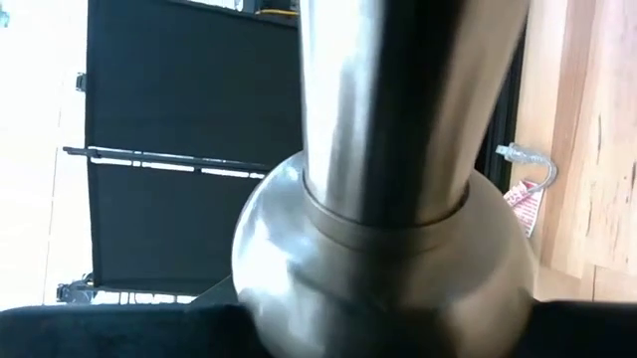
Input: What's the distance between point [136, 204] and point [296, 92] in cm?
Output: 68.1 centimeters
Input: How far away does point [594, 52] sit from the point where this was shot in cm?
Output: 29.5 centimeters
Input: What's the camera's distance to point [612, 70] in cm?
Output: 27.7 centimeters
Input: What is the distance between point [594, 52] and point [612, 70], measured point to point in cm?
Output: 2.9 centimeters
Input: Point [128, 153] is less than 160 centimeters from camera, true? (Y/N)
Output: Y
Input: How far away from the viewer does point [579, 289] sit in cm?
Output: 27.7 centimeters
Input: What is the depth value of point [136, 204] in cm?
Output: 112.2 centimeters
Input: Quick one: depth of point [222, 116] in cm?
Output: 109.9 centimeters
